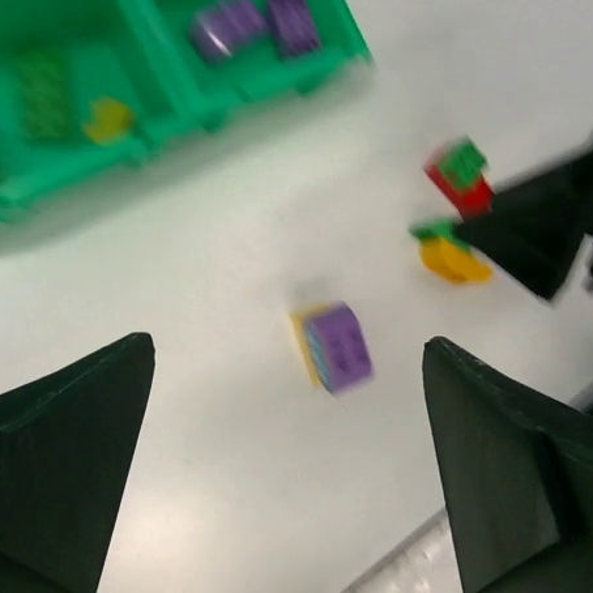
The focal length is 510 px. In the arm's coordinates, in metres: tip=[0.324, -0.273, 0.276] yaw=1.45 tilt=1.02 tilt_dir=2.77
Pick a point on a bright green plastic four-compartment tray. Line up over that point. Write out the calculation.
Bright green plastic four-compartment tray: pixel (118, 21)
Going straight down, the gripper lands at: (167, 337)
Gap right in the picture ~ -0.047 m
Gap up in the picture ~ 0.201 m
Picture right, in the arm's axes = (cos(yaw), sin(yaw)) = (cos(1.45), sin(1.45)) = (0.121, 0.993)
Picture up, in the arm's axes = (-sin(yaw), cos(yaw)) = (-0.993, 0.121)
Move = gap right * picture right + gap up * picture up = -0.047 * (0.121, 0.993) + 0.201 * (-0.993, 0.121) = (-0.205, -0.022) m
Target = tip + move = (0.324, -0.273) + (-0.205, -0.022) = (0.119, -0.295) m
Distance to move = sqrt((-0.205)**2 + (-0.022)**2) = 0.206 m
Lined up to begin with (within 0.02 m)? 0.206 >= 0.02, so no
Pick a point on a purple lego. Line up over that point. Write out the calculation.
Purple lego: pixel (227, 25)
Going straight down, the gripper lands at: (167, 337)
Gap right in the picture ~ 0.031 m
Gap up in the picture ~ 0.232 m
Picture right, in the arm's axes = (cos(yaw), sin(yaw)) = (cos(1.45), sin(1.45)) = (0.121, 0.993)
Picture up, in the arm's axes = (-sin(yaw), cos(yaw)) = (-0.993, 0.121)
Move = gap right * picture right + gap up * picture up = 0.031 * (0.121, 0.993) + 0.232 * (-0.993, 0.121) = (-0.227, 0.059) m
Target = tip + move = (0.324, -0.273) + (-0.227, 0.059) = (0.097, -0.214) m
Distance to move = sqrt((-0.227)**2 + 0.059**2) = 0.235 m
Lined up to begin with (within 0.02 m)? 0.235 >= 0.02, so no
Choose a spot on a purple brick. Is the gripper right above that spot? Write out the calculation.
Purple brick: pixel (336, 328)
Going straight down, the gripper lands at: (167, 337)
Gap right in the picture ~ 0.111 m
Gap up in the picture ~ 0.007 m
Picture right, in the arm's axes = (cos(yaw), sin(yaw)) = (cos(1.45), sin(1.45)) = (0.121, 0.993)
Picture up, in the arm's axes = (-sin(yaw), cos(yaw)) = (-0.993, 0.121)
Move = gap right * picture right + gap up * picture up = 0.111 * (0.121, 0.993) + 0.007 * (-0.993, 0.121) = (0.006, 0.111) m
Target = tip + move = (0.324, -0.273) + (0.006, 0.111) = (0.330, -0.162) m
Distance to move = sqrt(0.006**2 + 0.111**2) = 0.111 m
Lined up (within 0.02 m)? 0.111 >= 0.02, so no
